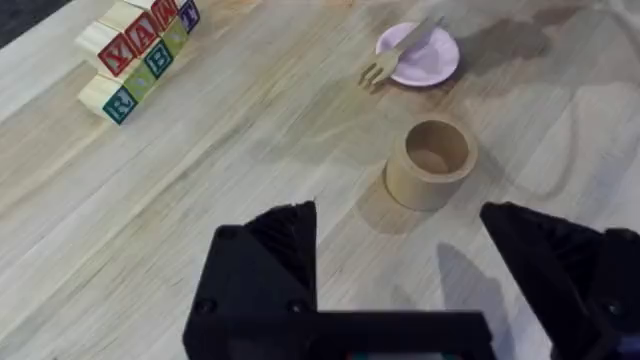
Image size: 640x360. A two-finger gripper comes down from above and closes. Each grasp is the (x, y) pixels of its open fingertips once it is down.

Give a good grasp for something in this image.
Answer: [[380, 145], [474, 188]]

